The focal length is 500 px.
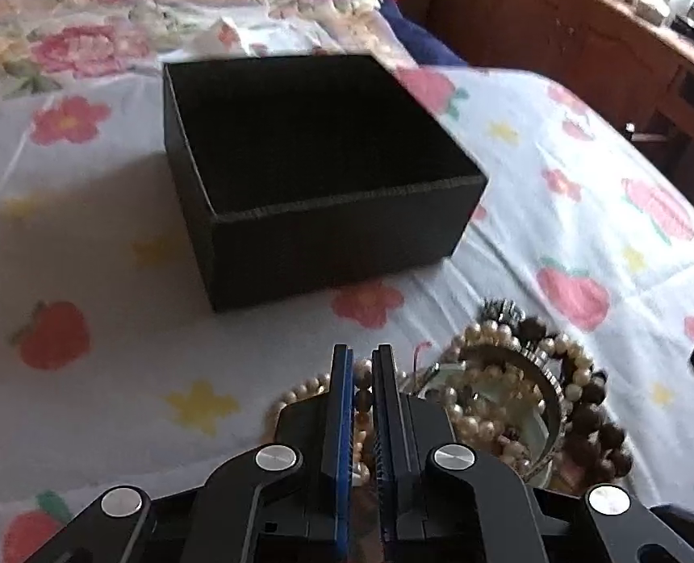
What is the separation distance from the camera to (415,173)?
0.863ft

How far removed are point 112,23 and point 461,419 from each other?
114.3 centimetres

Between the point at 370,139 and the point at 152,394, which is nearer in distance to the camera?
the point at 152,394

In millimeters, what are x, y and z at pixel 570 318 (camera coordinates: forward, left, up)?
(249, -120, -22)

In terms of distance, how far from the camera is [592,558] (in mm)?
60

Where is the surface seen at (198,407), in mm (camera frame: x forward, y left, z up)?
(181, 57, -49)

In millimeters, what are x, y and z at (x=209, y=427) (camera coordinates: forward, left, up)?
(177, 52, -56)

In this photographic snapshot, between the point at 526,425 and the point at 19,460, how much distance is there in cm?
19.2

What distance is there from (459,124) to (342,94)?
0.113m

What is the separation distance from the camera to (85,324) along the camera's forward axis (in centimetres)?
19.1

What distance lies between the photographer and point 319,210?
18.1cm

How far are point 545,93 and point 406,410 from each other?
442 millimetres

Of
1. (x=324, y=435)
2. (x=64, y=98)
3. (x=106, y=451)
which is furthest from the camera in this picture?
(x=64, y=98)

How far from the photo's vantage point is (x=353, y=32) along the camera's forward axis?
3.503ft

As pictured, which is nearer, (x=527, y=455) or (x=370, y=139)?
(x=527, y=455)

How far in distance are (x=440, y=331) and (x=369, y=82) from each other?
0.155 metres

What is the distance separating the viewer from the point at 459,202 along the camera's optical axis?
0.716 ft

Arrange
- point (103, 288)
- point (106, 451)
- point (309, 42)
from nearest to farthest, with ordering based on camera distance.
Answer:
point (106, 451), point (103, 288), point (309, 42)

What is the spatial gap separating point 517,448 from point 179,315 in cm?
14.7

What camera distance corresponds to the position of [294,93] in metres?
0.273

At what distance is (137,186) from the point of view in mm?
249

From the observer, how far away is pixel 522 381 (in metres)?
0.184

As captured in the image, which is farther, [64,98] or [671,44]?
[671,44]
